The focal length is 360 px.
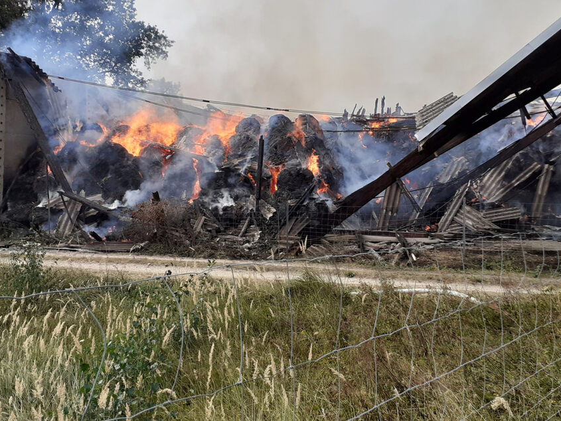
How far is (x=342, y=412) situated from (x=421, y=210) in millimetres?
12520

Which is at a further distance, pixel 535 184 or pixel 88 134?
pixel 88 134

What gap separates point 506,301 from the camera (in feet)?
17.1

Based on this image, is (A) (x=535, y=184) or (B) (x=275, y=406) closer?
(B) (x=275, y=406)

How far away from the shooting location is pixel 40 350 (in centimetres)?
355

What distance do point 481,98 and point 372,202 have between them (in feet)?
31.6

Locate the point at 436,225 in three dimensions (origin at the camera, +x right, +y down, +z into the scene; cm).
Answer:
(575, 55, 1323)

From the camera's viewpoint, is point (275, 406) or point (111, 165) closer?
point (275, 406)

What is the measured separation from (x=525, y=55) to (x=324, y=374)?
9.10m

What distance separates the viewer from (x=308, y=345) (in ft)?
13.9

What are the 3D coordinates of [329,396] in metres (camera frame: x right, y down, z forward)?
(0.43, 1.63, 3.18)

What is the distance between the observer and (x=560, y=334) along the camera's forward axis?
4274 mm

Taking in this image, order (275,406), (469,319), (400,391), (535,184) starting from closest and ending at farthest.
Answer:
(275,406) < (400,391) < (469,319) < (535,184)

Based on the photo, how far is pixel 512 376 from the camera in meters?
3.45

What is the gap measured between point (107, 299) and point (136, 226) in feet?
31.4

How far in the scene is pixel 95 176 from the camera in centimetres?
1947

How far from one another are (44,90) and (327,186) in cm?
1621

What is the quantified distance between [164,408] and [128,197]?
17067mm

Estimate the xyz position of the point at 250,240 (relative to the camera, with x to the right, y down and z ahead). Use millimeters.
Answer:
(-1130, 1123, 13826)

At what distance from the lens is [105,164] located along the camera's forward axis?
64.6 feet

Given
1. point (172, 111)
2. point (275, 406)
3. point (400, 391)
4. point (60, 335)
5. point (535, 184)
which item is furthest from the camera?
point (172, 111)

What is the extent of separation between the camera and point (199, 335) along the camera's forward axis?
157 inches

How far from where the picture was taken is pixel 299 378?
11.3ft
